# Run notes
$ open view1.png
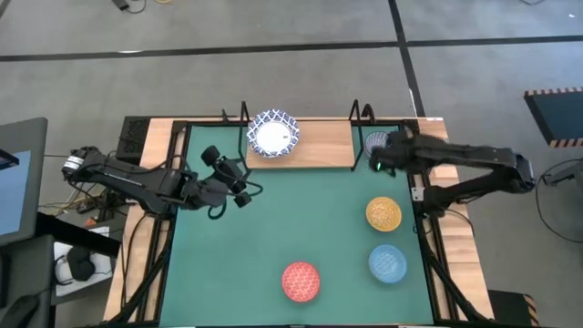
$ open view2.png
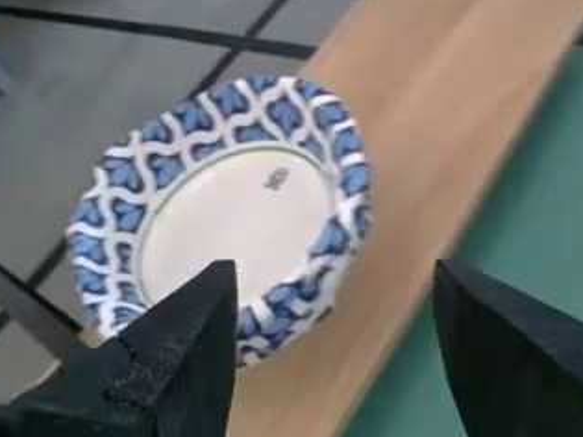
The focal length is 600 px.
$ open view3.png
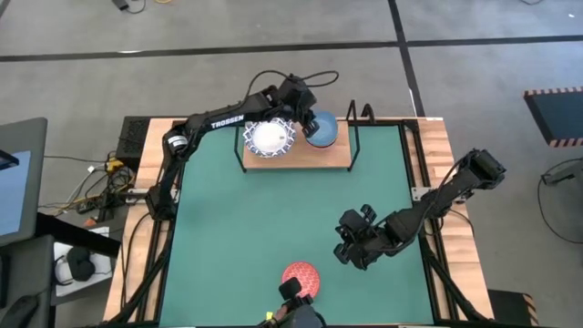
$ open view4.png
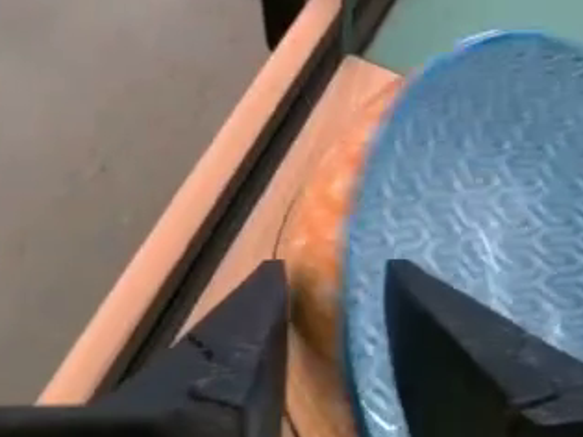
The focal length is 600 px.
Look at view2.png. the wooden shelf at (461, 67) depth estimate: 17.6in
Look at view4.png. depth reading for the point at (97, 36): 54.6in
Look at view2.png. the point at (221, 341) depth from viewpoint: 3.5in
